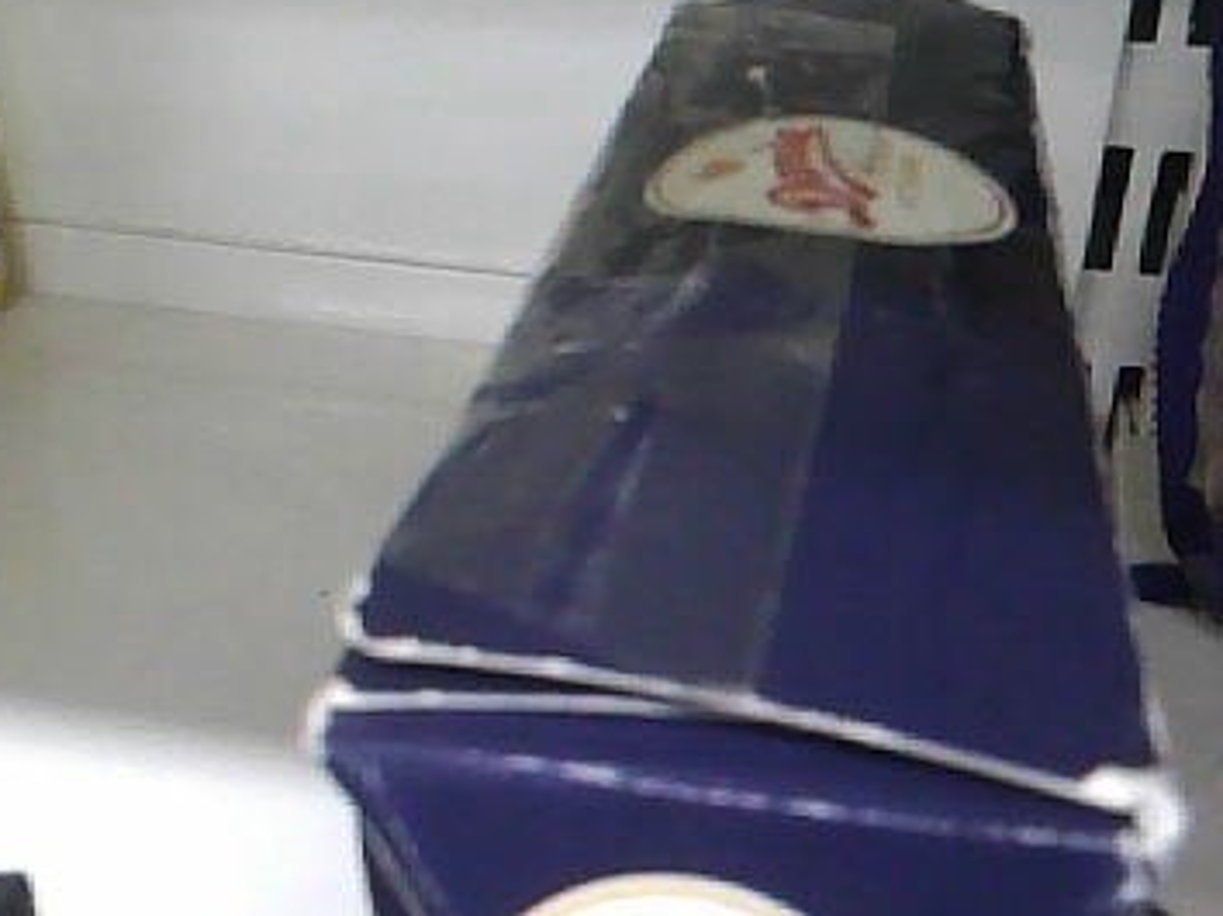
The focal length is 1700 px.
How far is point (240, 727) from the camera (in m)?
0.284
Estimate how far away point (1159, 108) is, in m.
0.354
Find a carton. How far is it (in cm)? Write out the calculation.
Position in the image: (730, 720)
Opposite edges: (354, 801), (1138, 676)
Size in pixels = sqrt((1138 - 354)^2 + (801 - 676)^2) = 794 px
Real size: about 4.0 cm
Distance = focal length * real size / size in pixels = 1700 * 4.0 / 794 = 8.6 cm
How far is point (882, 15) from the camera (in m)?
0.187
